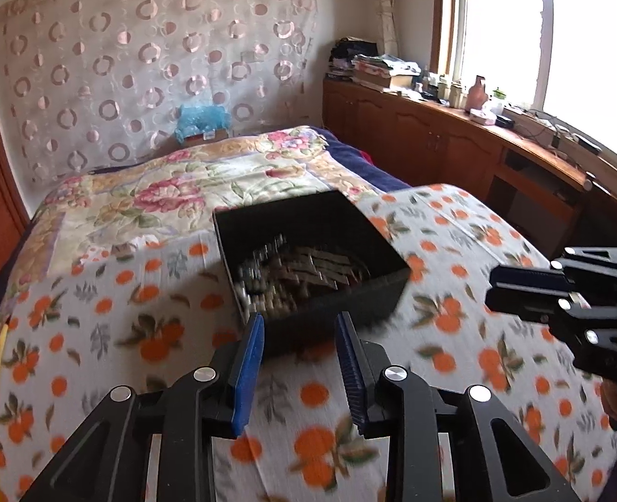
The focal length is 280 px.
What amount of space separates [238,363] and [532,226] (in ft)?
5.852

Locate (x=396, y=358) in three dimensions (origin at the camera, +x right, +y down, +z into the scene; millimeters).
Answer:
(70, 84, 205)

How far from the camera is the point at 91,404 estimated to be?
14.8cm

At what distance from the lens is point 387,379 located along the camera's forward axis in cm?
7.3

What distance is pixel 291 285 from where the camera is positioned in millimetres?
228

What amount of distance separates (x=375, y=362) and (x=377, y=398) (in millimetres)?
16

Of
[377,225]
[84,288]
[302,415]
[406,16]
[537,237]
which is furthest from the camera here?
[406,16]

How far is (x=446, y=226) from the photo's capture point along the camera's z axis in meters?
0.344

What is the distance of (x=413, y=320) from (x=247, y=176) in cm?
93.1

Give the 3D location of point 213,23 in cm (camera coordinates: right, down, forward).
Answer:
(-61.1, -149.6, 134.1)

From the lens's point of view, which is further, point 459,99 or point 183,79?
point 183,79

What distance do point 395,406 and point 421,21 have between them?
2226mm

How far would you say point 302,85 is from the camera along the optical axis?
1.904 metres

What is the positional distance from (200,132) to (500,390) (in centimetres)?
188.9

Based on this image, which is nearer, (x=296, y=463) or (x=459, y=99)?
(x=296, y=463)

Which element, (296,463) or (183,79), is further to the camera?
(183,79)

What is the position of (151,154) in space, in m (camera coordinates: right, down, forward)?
(-1.093, -0.679, 1.687)

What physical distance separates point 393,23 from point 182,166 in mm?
1781

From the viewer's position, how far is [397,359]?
0.670ft

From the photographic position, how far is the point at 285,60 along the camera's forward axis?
1715mm

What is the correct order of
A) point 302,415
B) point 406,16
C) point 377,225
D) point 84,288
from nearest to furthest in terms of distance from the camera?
point 302,415
point 84,288
point 377,225
point 406,16

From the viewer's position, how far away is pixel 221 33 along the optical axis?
1416mm

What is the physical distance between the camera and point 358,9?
5.361 ft
